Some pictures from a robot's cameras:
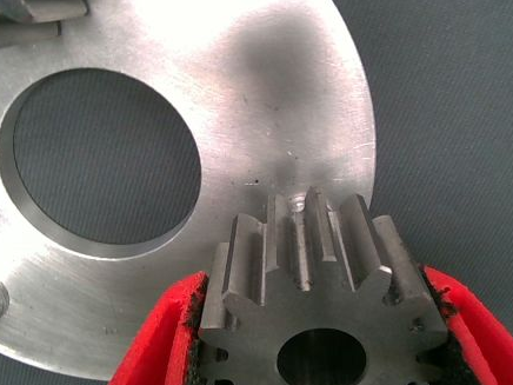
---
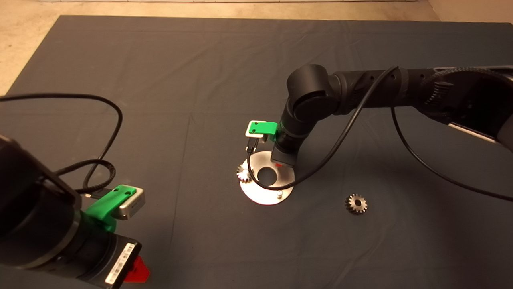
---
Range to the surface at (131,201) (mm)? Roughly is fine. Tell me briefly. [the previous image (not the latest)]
It's 120 mm away.

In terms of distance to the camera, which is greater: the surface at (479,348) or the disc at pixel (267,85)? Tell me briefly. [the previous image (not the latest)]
It would be the disc at pixel (267,85).

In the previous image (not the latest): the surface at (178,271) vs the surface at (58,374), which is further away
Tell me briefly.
The surface at (58,374) lies farther out.

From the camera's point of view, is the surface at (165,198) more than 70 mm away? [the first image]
yep

